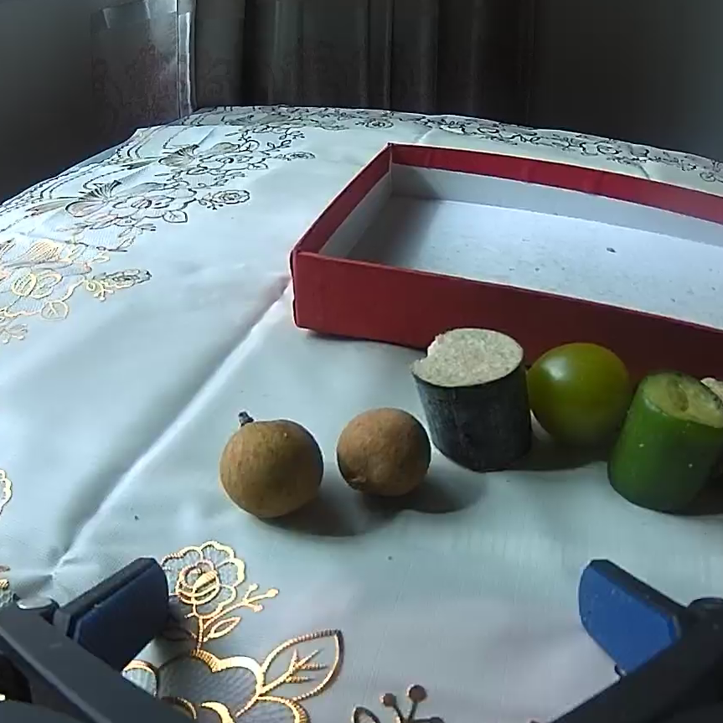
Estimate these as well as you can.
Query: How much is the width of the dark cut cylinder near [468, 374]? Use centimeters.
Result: I'd estimate 3.2 centimeters.
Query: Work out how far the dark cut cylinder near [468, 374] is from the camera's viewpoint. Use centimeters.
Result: 18.2 centimeters or so.
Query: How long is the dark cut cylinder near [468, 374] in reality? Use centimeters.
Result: 4.6 centimeters, roughly.
